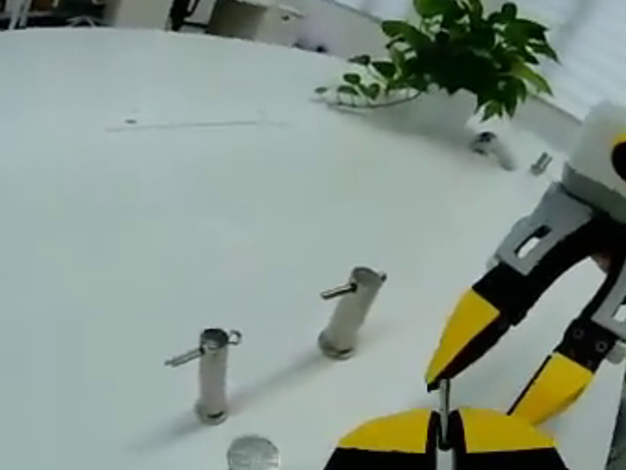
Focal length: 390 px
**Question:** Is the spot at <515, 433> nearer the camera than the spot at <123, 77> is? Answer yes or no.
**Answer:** Yes.

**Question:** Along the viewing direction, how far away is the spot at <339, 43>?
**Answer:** About 324.8 centimetres.

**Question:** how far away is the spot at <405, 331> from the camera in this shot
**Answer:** About 29.4 centimetres.

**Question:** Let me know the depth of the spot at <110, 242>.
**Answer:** About 27.9 centimetres.

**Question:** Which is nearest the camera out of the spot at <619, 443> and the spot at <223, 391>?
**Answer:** The spot at <223, 391>.

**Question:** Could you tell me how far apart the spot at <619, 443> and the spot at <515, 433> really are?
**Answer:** About 29.2 centimetres.

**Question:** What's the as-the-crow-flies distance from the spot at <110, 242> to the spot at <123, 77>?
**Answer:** About 40.9 centimetres.

